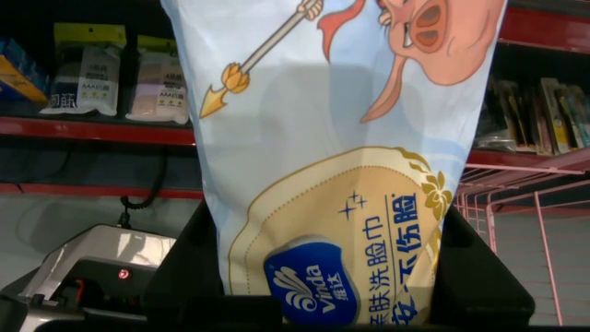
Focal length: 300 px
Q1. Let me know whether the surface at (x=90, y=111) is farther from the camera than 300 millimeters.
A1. yes

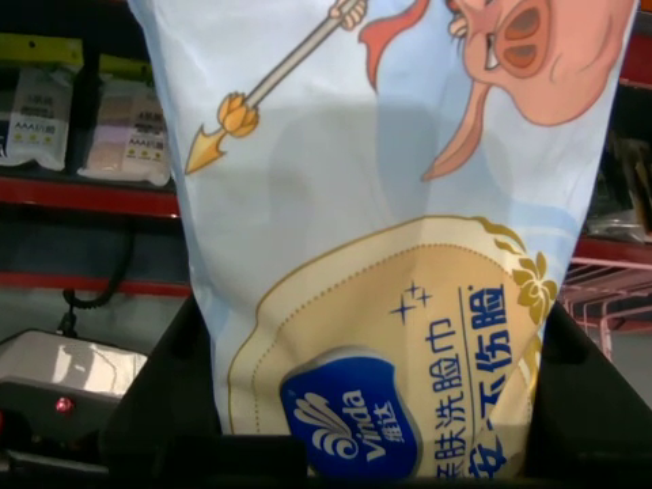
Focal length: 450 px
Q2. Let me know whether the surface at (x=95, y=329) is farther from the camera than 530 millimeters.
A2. yes

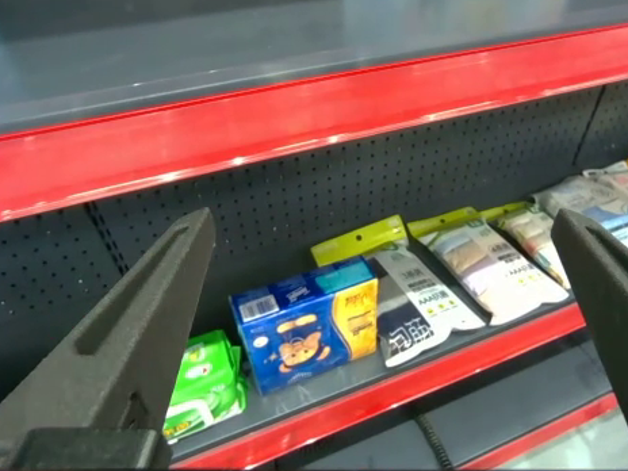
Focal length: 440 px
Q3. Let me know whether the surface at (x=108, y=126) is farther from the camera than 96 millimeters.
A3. yes

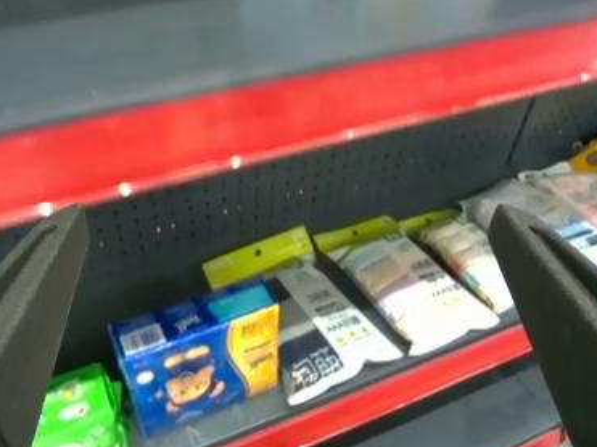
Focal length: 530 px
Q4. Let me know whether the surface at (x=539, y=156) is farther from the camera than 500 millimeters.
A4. yes

